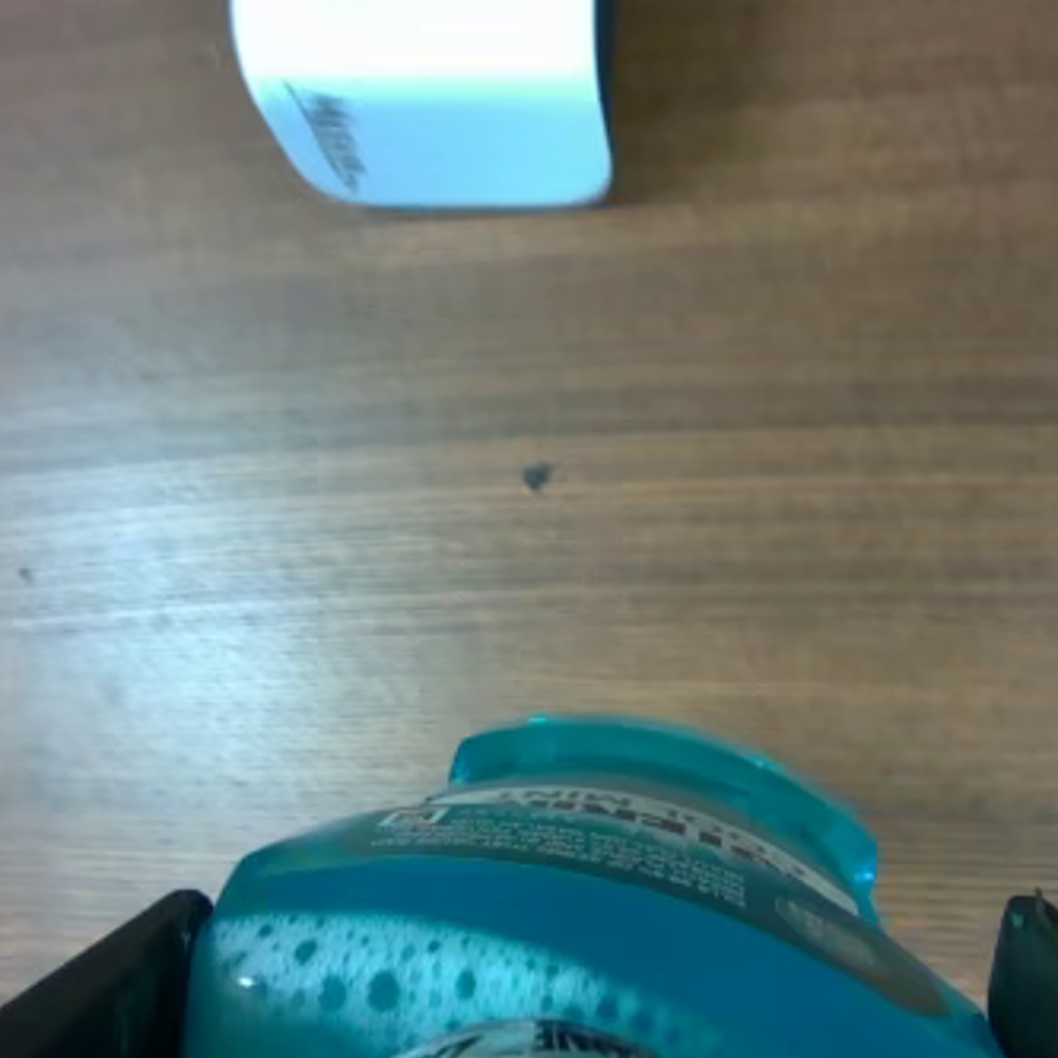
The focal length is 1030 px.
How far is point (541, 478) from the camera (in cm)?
28.7
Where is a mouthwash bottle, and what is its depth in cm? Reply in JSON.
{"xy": [563, 954], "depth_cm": 8.2}
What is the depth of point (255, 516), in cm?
29.9
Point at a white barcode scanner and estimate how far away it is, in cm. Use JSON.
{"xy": [427, 96], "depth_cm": 24.9}
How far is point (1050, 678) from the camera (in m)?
0.260
